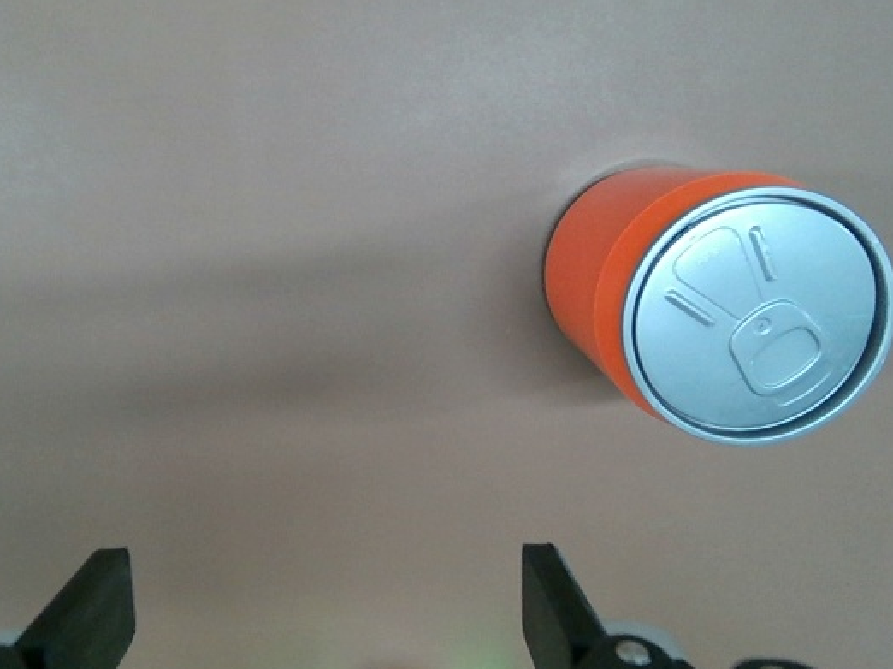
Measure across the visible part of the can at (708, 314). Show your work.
Physical size ≈ 16.3 cm
Edge pixels: (658, 417), (778, 176)
Size in the image = sqrt((778 - 658)^2 + (417 - 176)^2) = 269 px
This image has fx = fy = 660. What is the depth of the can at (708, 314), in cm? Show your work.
Depth = focal length * physical size / size in the image = 660 * 16.3 / 269 = 40.0 cm
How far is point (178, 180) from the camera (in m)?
0.61
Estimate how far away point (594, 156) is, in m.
0.58
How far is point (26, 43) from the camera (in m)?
0.59
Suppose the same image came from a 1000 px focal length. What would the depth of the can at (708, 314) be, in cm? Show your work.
Depth = focal length * physical size / size in the image = 1000 * 16.3 / 269 = 60.6 cm
